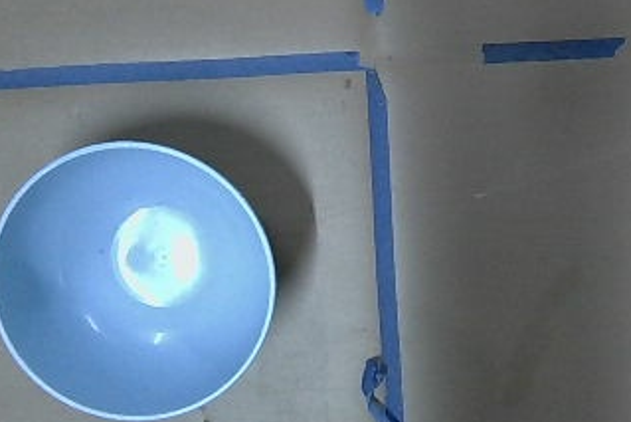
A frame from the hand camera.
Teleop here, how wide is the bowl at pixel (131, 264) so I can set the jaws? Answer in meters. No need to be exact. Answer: about 0.14m
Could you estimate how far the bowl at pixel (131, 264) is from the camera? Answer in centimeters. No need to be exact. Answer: about 48cm
